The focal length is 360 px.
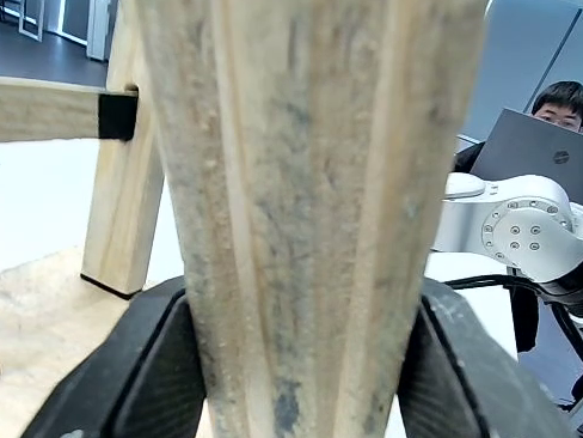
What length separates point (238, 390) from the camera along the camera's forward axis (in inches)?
2.94

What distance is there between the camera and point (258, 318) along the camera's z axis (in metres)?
0.067

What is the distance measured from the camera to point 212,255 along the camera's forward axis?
6.6 cm

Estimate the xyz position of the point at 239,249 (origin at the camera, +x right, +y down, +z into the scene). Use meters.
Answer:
(-0.009, 0.006, 0.065)

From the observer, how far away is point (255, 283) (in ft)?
0.214

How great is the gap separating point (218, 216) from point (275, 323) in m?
0.022

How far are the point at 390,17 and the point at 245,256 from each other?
5.3 cm

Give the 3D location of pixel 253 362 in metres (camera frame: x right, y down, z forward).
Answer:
(-0.008, 0.029, 0.071)

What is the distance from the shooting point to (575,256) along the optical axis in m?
0.248

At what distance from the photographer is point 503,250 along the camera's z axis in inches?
10.23

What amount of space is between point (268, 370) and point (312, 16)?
2.69 inches

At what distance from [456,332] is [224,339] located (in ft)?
0.146

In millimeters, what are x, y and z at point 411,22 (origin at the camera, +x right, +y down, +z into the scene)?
(23, -37, 73)

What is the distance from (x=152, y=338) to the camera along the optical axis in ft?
0.211

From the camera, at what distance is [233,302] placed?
6.8cm

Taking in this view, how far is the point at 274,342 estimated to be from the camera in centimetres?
6.8
